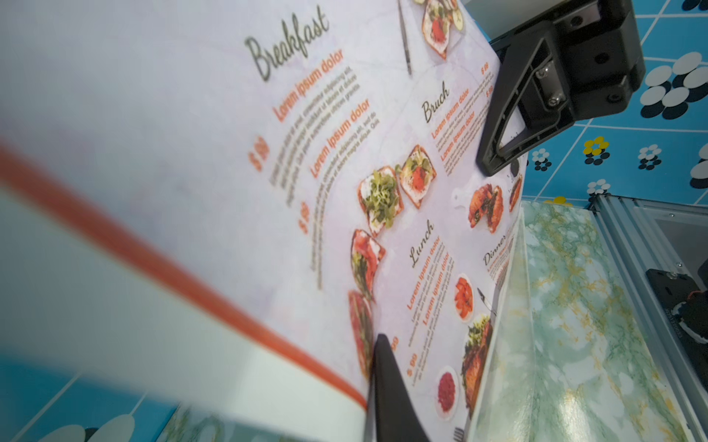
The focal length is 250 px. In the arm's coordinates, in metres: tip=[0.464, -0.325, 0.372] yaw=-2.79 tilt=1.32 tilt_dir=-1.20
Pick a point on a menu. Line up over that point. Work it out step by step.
Menu: pixel (266, 132)
Spot straight below the gripper: (365, 347)
Gap right in the picture ≈ -0.021 m
Gap up in the picture ≈ 0.024 m
Picture right, in the arm's axes = (cos(yaw), sin(yaw)) = (cos(-2.79), sin(-2.79)) = (-0.939, -0.344)
Picture up, in the arm's axes = (-sin(yaw), cos(yaw)) = (0.344, -0.939)
Move = gap right × picture right + gap up × picture up = -0.021 × (-0.939, -0.344) + 0.024 × (0.344, -0.939) = (0.028, -0.015) m
Goal = tip + move = (0.464, -0.325) + (0.028, -0.015) = (0.492, -0.340) m
Distance to move = √(0.028² + (-0.015)²) = 0.032 m
Already lined up (within 0.02 m)? 0.032 ≥ 0.02, so no
